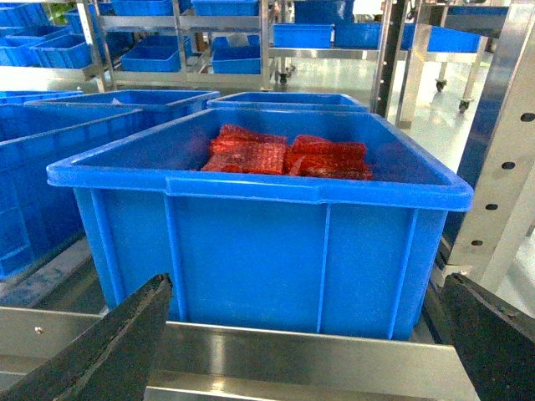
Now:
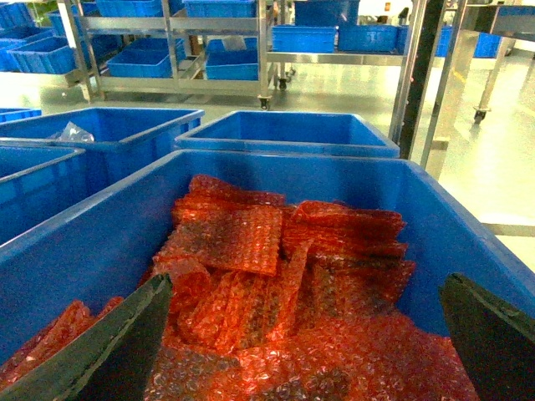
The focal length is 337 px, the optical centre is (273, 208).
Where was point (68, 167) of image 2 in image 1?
[134, 119]
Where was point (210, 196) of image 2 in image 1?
[234, 137]
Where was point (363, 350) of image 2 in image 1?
hidden
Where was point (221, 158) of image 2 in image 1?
[242, 113]
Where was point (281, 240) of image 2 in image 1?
[284, 160]
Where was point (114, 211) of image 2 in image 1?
[181, 132]
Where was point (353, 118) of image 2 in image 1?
[342, 97]
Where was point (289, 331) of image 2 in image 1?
hidden
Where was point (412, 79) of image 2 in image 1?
[385, 62]
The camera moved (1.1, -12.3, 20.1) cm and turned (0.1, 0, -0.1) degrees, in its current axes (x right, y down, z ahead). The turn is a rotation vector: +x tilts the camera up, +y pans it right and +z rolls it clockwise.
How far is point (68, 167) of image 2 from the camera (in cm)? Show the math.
Same point in image 1: (134, 119)
Lens distortion: small
Corrected for the turn = (134, 119) rotated by (-0.1, 0, 0.1) degrees = (134, 119)
Disparity in x = 134 - 68 = 66 px
Pixels from centre = 134 - 273 = -139 px
Depth = (focal length * move right - pixels from centre * move ahead) / disparity = (337 * 1.1 - (-139) * 20.1) / 66 = (370.7 - (-2793.9)) / 66 = 3164.6 / 66 = 47.9 cm
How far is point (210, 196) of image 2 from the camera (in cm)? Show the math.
Same point in image 1: (234, 137)
Lens distortion: small
Corrected for the turn = (234, 137) rotated by (-0.1, 0, 0.1) degrees = (234, 138)
Disparity in y = 138 - 196 = -58 px
Pixels from centre = 138 - 208 = -70 px
Depth = (focal length * move down - pixels from centre * move ahead) / disparity = (337 * (-12.3) - (-70) * 20.1) / (-58) = (-4145.1 - (-1407)) / (-58) = -2738.1 / (-58) = 47.2 cm
